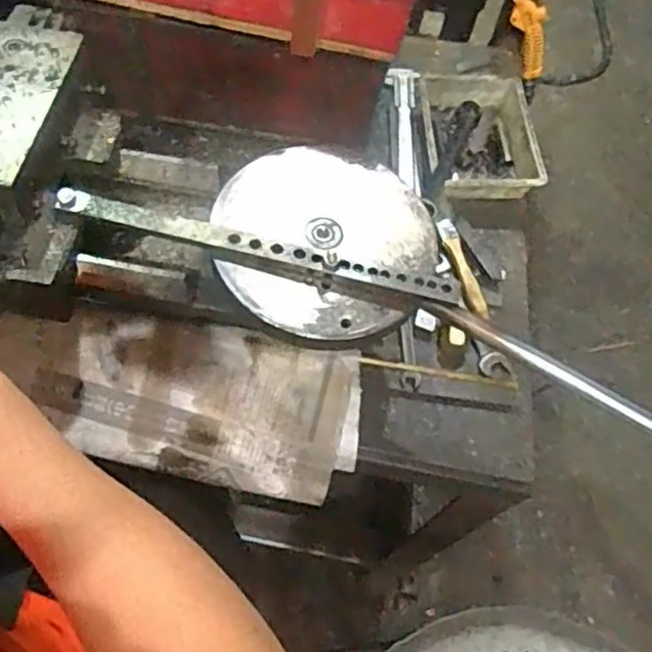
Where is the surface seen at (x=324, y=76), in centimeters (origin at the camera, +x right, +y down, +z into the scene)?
(-0.1, -27.3, 70.7)

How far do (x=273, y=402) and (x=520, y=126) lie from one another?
1.533ft

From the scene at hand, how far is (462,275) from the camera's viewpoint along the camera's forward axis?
730 millimetres

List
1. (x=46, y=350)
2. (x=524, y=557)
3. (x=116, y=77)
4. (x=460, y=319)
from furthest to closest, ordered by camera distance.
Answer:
(x=524, y=557) → (x=116, y=77) → (x=46, y=350) → (x=460, y=319)

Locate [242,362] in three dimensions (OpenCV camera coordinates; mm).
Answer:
(-78, 33, 616)

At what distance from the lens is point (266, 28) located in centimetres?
62.6

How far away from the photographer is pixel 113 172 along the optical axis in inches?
23.83

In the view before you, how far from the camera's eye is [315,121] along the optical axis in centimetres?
77.0

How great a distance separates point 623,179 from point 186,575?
182.9 centimetres

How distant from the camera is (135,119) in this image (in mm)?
779

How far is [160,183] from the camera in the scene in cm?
60.9

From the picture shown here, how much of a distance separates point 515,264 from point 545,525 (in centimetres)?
79.9

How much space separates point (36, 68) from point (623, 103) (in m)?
1.881

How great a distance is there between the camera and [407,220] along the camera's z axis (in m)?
0.583

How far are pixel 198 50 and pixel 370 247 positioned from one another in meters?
0.307

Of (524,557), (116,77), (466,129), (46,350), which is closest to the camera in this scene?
(46,350)

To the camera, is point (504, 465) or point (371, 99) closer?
point (504, 465)

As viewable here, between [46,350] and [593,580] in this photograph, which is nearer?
[46,350]

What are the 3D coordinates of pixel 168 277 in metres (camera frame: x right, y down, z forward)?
(-0.131, -0.040, 0.542)

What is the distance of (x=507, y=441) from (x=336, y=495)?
492mm

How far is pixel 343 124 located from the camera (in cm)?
76.8

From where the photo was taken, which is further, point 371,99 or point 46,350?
point 371,99

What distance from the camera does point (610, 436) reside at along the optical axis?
4.760 feet
